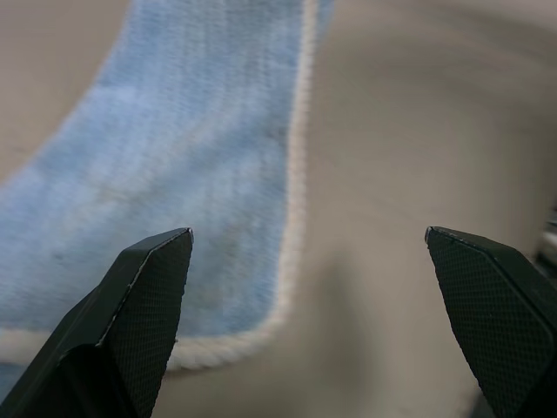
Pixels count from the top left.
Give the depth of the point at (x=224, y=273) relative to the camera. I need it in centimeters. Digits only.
13.6

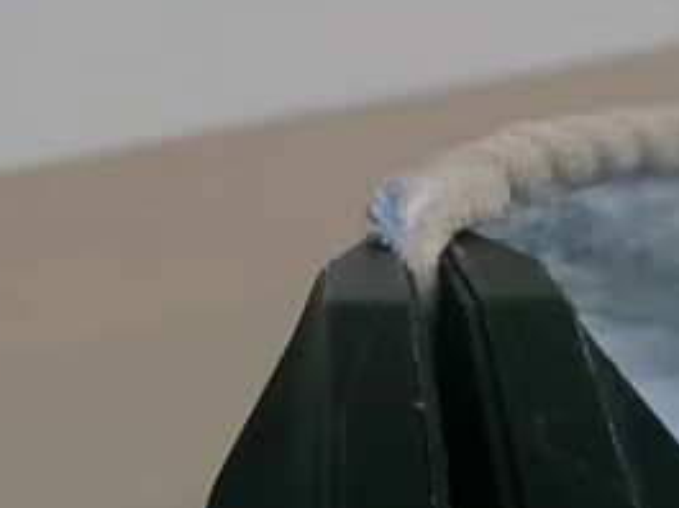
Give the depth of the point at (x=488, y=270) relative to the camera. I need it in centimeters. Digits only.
8.5

